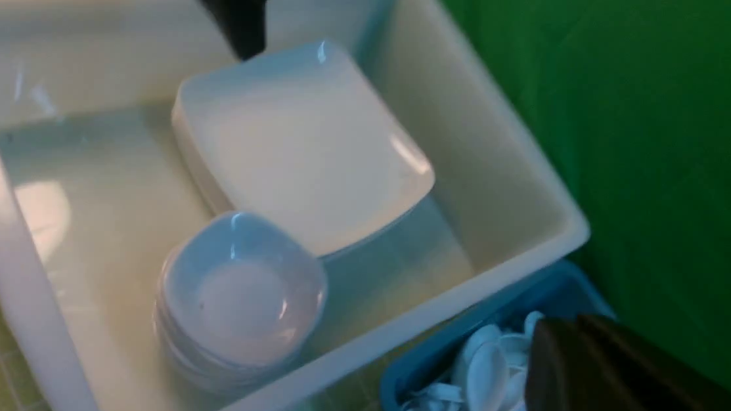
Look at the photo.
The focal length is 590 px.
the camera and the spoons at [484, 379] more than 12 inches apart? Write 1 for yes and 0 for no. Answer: 1
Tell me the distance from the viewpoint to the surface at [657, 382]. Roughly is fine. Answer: 3 inches
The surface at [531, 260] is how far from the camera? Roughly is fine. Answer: 23 inches
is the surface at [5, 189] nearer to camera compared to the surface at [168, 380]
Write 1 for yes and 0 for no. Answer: 1
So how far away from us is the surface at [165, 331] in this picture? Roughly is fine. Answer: 19 inches
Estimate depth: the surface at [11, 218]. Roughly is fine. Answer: 16 inches
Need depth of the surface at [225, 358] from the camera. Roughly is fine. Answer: 19 inches
